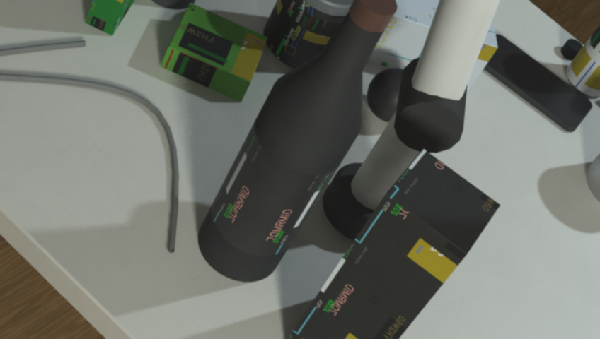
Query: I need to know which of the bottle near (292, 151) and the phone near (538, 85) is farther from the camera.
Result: phone
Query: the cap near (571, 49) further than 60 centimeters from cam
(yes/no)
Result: Yes
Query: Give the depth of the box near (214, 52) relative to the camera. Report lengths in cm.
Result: 113.9
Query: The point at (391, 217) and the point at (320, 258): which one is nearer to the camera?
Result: point at (391, 217)
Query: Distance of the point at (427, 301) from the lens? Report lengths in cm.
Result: 87.8
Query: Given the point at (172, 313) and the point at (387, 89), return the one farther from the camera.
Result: point at (387, 89)
